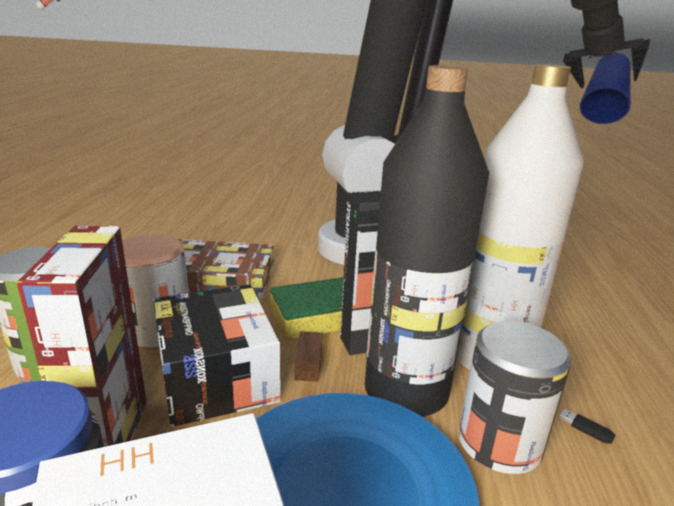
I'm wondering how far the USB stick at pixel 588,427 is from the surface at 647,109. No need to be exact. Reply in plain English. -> Measured in 3D, the distance from the surface at 647,109 to the USB stick at pixel 588,427 is 2.39 m.
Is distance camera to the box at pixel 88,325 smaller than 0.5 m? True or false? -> true
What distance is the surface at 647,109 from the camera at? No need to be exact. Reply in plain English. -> The surface at 647,109 is at a depth of 2.36 m.
